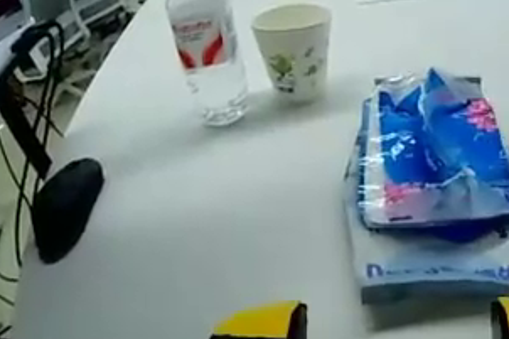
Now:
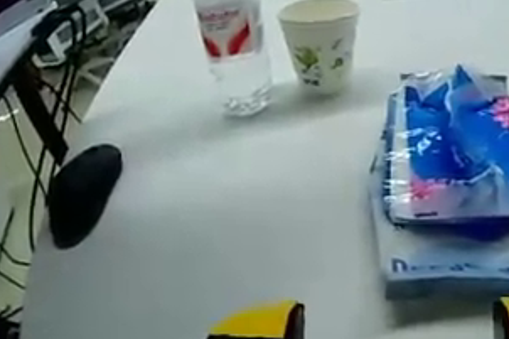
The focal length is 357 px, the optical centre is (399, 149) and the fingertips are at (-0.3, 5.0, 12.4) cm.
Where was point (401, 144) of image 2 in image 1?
[375, 149]
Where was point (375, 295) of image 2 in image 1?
[351, 300]
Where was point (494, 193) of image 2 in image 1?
[468, 195]
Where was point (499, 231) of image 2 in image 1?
[475, 233]
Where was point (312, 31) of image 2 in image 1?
[285, 39]
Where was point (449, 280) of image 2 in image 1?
[424, 284]
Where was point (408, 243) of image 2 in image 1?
[383, 248]
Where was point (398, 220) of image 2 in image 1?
[373, 225]
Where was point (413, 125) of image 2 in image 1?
[387, 130]
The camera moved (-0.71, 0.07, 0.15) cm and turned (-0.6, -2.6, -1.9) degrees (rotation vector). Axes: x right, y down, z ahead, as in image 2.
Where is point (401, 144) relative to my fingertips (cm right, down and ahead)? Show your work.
Same point in image 1: (375, 149)
Lens distortion: small
Without the rotation = (375, 149) rotated by (0.6, 2.6, 1.9) degrees = (391, 145)
Shift in x = 391 - 401 = -10 px
Pixels from centre = 391 - 399 = -8 px
Depth = (focal length × move right - pixels from centre × move ahead) / shift = (357 × (-0.71) - (-8) × 0.15) / (-10) = (-253.47 - (-1.2)) / (-10) = -252.27 / (-10) = 25.2 cm
Right of the camera = (x - centre x) × depth / focal length = (401 - 399) × 25.2 / 357 = 0.1 cm
Down from the camera = (y - centre y) × depth / focal length = (144 - 149) × 25.2 / 357 = -0.4 cm
Offset = (right, down, depth) - fingertips = (0.1, -0.4, 25.2) - (-0.3, 5.0, 12.4) = (0.4, -5.4, 12.8) cm
Between the fingers? no
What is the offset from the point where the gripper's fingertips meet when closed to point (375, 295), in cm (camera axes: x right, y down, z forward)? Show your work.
Same point in image 1: (351, 300)
Lens distortion: too large to triangulate
Depth by eye ≈ 18.9 cm
Right of the camera ≈ -1.4 cm
Down from the camera ≈ 8.3 cm
Offset = (right, down, depth) - fingertips = (-1.4, 8.3, 18.9) - (-0.3, 5.0, 12.4) = (-1.1, 3.3, 6.5) cm
Between the fingers? no
